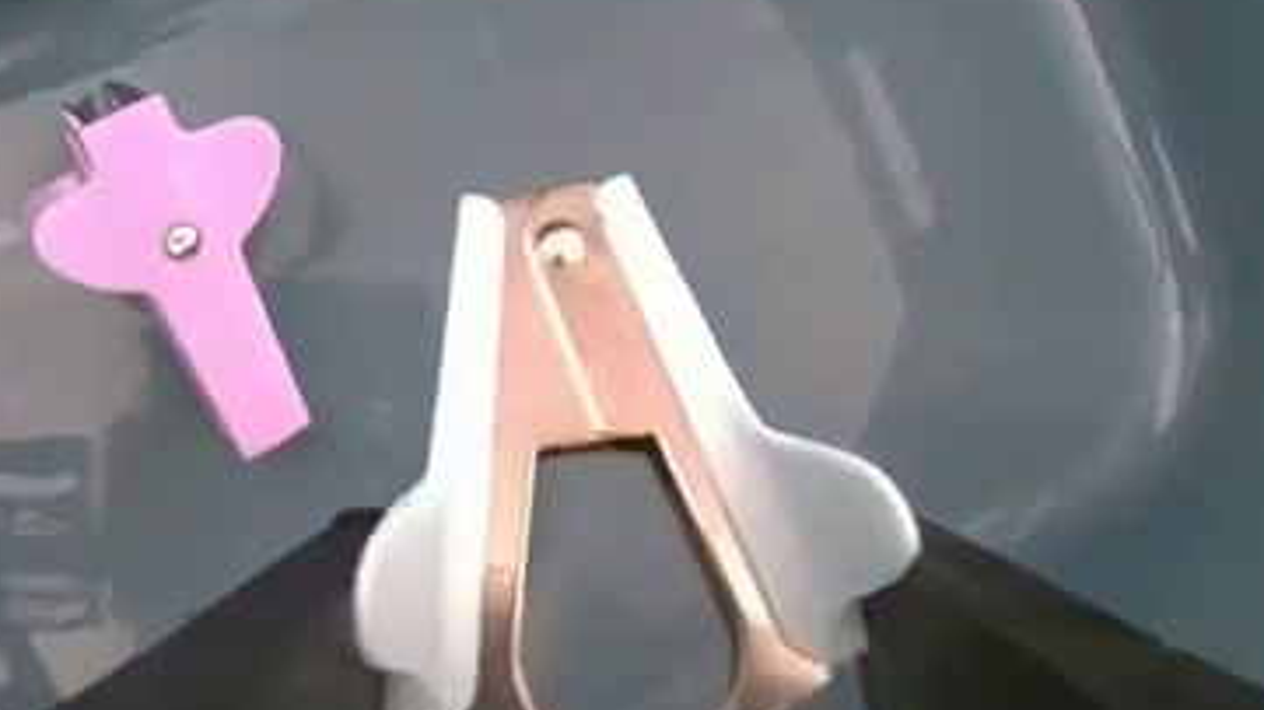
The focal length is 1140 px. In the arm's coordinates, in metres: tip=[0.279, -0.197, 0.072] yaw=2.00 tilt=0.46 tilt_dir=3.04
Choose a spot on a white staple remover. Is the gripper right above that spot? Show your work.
White staple remover: pixel (617, 348)
Going straight down, the gripper lands at: (632, 556)
Error right in the picture: about -0.005 m
Error up in the picture: about 0.020 m
Picture right, in the arm's axes = (cos(yaw), sin(yaw)) = (cos(2.00), sin(2.00)) = (-0.416, 0.909)
Picture up, in the arm's axes = (-sin(yaw), cos(yaw)) = (-0.909, -0.416)
Move = error right * picture right + error up * picture up = -0.005 * (-0.416, 0.909) + 0.020 * (-0.909, -0.416) = (-0.016, -0.013) m
New position = tip + move = (0.279, -0.197) + (-0.016, -0.013) = (0.263, -0.210) m
Length of the move = sqrt((-0.016)^2 + (-0.013)^2) = 0.021 m
Lined up (within 0.02 m)? 0.021 >= 0.02, so no
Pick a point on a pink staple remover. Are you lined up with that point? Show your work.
Pink staple remover: pixel (190, 250)
Going straight down, the gripper lands at: (632, 556)
Error right in the picture: about -0.044 m
Error up in the picture: about 0.034 m
Picture right, in the arm's axes = (cos(yaw), sin(yaw)) = (cos(2.00), sin(2.00)) = (-0.416, 0.909)
Picture up, in the arm's axes = (-sin(yaw), cos(yaw)) = (-0.909, -0.416)
Move = error right * picture right + error up * picture up = -0.044 * (-0.416, 0.909) + 0.034 * (-0.909, -0.416) = (-0.013, -0.054) m
New position = tip + move = (0.279, -0.197) + (-0.013, -0.054) = (0.266, -0.251) m
Length of the move = sqrt((-0.013)^2 + (-0.054)^2) = 0.056 m
Lined up (within 0.02 m)? 0.056 >= 0.02, so no
